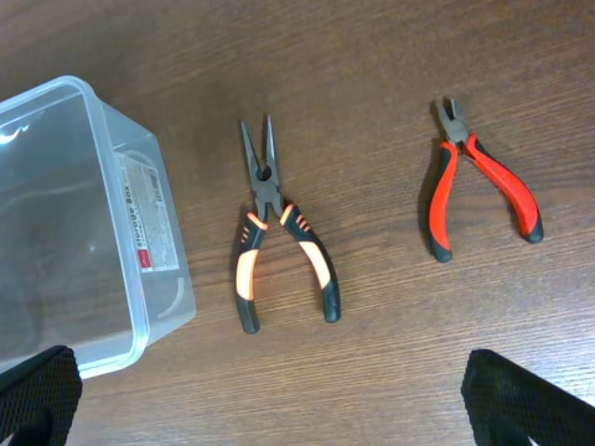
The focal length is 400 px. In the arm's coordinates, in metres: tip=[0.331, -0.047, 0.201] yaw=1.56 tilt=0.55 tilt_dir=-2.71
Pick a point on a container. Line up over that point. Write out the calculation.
Container: at (32, 255)
Going straight down, the gripper lands at: (343, 287)
Gap right in the image ≈ -0.287 m
Gap up in the image ≈ 0.018 m
Image right, in the arm's axes = (cos(yaw), sin(yaw)) = (cos(1.56), sin(1.56)) = (0.011, 1.000)
Image up, in the arm's axes = (-sin(yaw), cos(yaw)) = (-1.000, 0.011)
Move = gap right × image right + gap up × image up = -0.287 × (0.011, 1.000) + 0.018 × (-1.000, 0.011) = (-0.021, -0.287) m
Target = tip + move = (0.331, -0.047) + (-0.021, -0.287) = (0.310, -0.334) m
Distance to move = √((-0.021)² + (-0.287)²) = 0.288 m
Already lined up (within 0.02 m)? 0.288 ≥ 0.02, so no
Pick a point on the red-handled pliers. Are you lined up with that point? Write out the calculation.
Red-handled pliers: at (495, 171)
Going straight down, the gripper lands at: (343, 287)
Gap right in the image ≈ 0.100 m
Gap up in the image ≈ 0.080 m
Image right, in the arm's axes = (cos(yaw), sin(yaw)) = (cos(1.56), sin(1.56)) = (0.011, 1.000)
Image up, in the arm's axes = (-sin(yaw), cos(yaw)) = (-1.000, 0.011)
Move = gap right × image right + gap up × image up = 0.100 × (0.011, 1.000) + 0.080 × (-1.000, 0.011) = (-0.079, 0.101) m
Target = tip + move = (0.331, -0.047) + (-0.079, 0.101) = (0.252, 0.054) m
Distance to move = √((-0.079)² + 0.101²) = 0.128 m
Lined up (within 0.02 m)? 0.128 ≥ 0.02, so no
